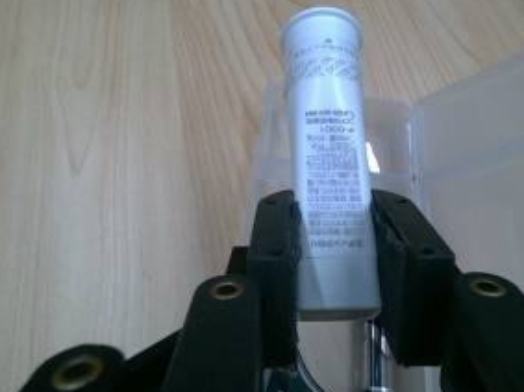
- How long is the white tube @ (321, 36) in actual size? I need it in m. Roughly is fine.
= 0.07
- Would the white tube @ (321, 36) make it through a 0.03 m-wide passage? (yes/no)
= yes
